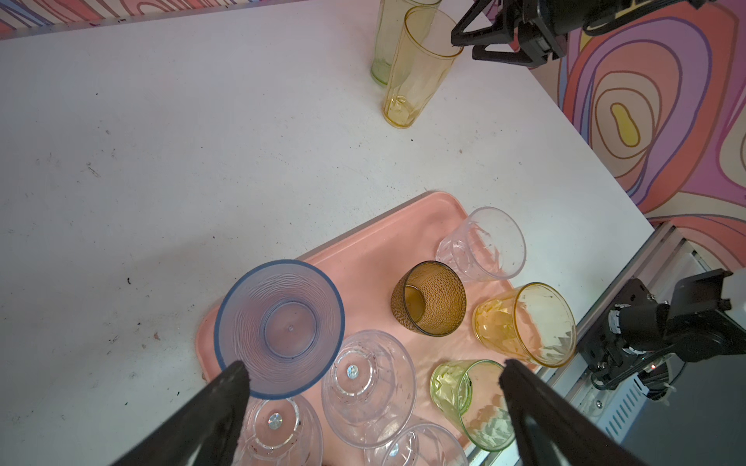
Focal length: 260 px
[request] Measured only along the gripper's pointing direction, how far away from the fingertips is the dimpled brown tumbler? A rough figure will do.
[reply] Roughly 21 centimeters ahead of the tips.
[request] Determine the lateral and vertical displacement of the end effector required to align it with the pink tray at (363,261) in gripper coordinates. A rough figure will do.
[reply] Shift 1 centimeter to the left and 11 centimeters down.
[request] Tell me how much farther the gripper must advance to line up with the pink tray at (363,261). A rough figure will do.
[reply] Looks like 23 centimeters.
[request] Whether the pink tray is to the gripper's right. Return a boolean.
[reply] False
